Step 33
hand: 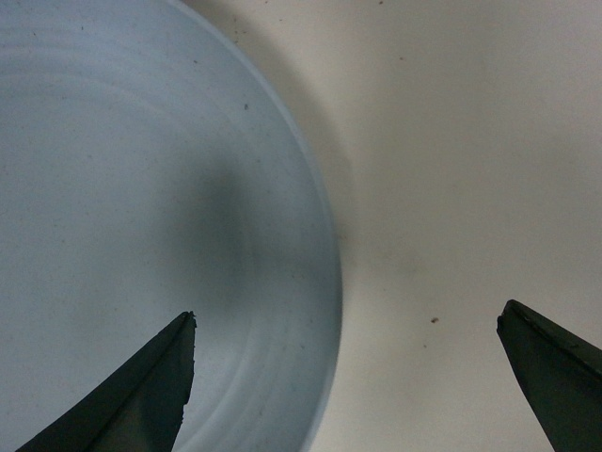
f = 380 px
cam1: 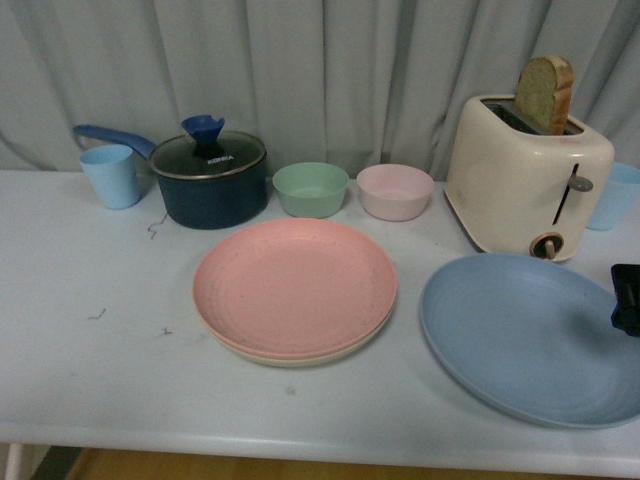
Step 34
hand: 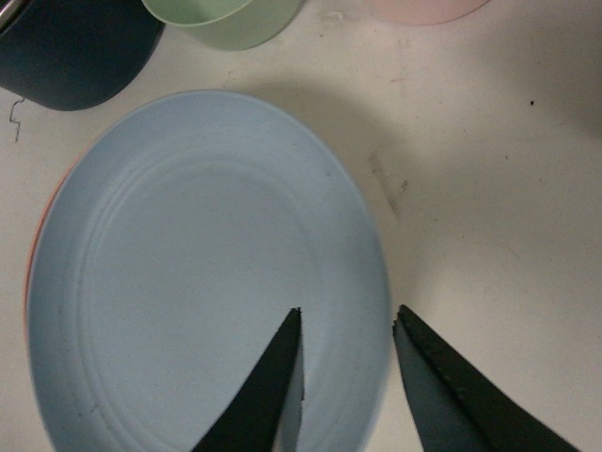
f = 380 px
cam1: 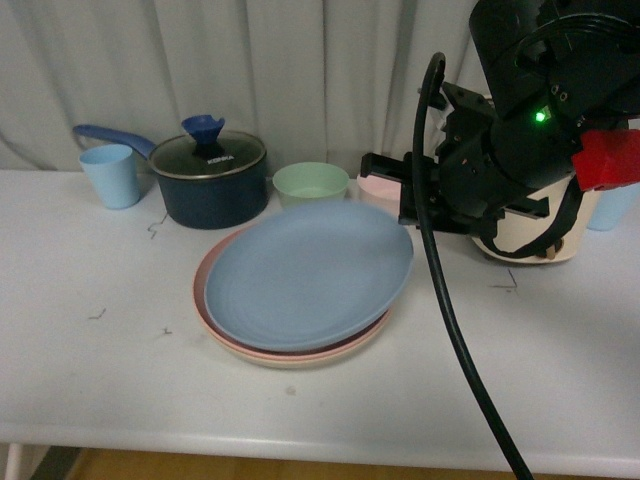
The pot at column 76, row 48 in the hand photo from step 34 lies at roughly 248 millimeters from the camera.
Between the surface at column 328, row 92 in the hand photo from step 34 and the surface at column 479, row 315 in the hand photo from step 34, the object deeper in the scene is the surface at column 328, row 92 in the hand photo from step 34.
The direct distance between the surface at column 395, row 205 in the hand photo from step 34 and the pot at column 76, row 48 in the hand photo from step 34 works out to 233 millimeters.
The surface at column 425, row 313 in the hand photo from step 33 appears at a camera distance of 144 millimeters.
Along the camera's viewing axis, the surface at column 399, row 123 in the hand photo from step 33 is 146 millimeters out.
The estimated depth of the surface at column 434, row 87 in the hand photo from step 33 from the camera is 147 millimeters.
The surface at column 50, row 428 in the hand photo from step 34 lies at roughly 214 millimeters from the camera.
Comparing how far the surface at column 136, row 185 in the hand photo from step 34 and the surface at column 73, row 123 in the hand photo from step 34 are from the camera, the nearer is the surface at column 136, row 185 in the hand photo from step 34.
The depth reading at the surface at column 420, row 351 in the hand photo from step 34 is 83 millimeters.
